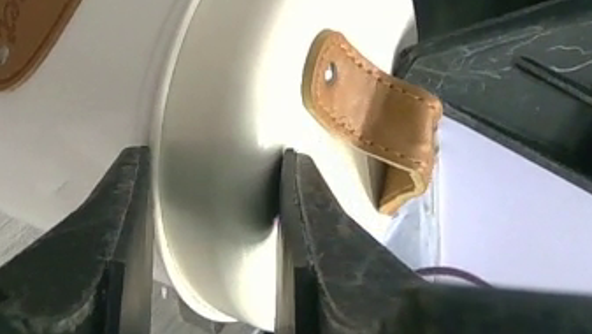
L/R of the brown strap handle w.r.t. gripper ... Right.
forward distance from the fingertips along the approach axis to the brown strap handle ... 1.4 centimeters.
